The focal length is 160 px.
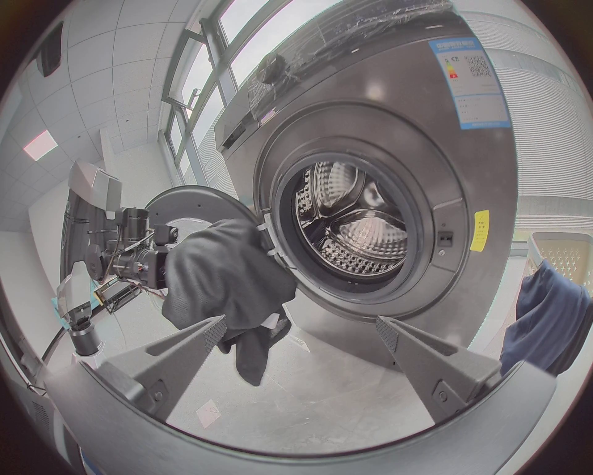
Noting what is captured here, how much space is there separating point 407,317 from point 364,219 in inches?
14.49

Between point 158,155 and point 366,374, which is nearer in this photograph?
point 366,374

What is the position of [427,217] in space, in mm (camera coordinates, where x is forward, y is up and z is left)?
(179, 27, -177)

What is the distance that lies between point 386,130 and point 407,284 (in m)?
0.24

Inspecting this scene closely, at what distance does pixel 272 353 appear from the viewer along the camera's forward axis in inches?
22.70

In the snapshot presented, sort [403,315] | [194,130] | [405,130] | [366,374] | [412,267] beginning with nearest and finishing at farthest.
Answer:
[405,130], [412,267], [403,315], [366,374], [194,130]

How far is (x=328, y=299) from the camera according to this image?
1.339ft

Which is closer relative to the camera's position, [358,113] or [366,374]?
[358,113]

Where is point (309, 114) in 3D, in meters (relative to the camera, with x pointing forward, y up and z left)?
(0.213, 0.192, -0.019)

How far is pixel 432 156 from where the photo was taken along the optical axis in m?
0.14

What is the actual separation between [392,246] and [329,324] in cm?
34.1

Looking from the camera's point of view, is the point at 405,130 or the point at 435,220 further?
the point at 435,220

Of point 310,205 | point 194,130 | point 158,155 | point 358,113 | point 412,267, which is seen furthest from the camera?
point 158,155

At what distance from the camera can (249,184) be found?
1.302ft

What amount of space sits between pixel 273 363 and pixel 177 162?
157.82 inches

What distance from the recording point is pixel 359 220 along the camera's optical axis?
0.57 meters

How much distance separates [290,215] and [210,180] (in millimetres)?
2388

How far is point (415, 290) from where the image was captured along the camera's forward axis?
0.23m

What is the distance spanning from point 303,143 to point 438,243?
0.26 m

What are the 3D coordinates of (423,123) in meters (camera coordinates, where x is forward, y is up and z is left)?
(0.127, 0.129, -0.143)

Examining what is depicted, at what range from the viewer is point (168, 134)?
2.58m

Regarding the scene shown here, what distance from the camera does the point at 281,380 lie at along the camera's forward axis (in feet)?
1.48

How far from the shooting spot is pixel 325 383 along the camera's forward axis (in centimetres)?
40.4
